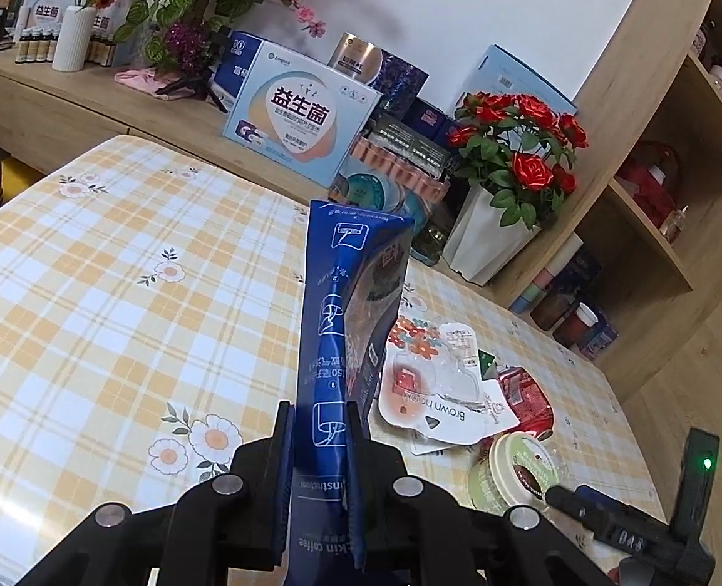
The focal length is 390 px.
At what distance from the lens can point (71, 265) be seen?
275mm

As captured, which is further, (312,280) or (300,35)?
(300,35)

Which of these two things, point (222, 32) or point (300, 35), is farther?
point (300, 35)

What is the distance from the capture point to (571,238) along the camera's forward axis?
74.4 cm

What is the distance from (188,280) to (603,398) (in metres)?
0.875

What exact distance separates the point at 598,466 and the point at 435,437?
16.26 inches

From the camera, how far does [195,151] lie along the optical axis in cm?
67.7

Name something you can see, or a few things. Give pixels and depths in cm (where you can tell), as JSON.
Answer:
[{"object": "wooden shelf", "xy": [694, 147]}, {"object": "tall blue coffee pouch", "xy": [350, 297], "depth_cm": 13.8}, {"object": "checked table", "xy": [68, 303], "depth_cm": 24.7}]

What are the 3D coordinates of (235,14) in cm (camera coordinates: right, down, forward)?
(-31.7, -78.4, 82.3)

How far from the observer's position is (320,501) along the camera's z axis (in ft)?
0.325

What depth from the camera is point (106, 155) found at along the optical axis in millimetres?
432

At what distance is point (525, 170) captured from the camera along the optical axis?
1.995 feet

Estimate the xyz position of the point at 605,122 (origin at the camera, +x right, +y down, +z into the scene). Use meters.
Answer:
(0.559, -0.384, 0.677)

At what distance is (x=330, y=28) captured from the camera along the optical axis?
861 millimetres

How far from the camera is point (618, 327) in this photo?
3.007 ft

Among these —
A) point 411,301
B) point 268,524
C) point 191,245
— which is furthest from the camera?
point 411,301

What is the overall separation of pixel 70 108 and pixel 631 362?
1.530 meters

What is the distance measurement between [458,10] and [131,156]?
34.54 inches
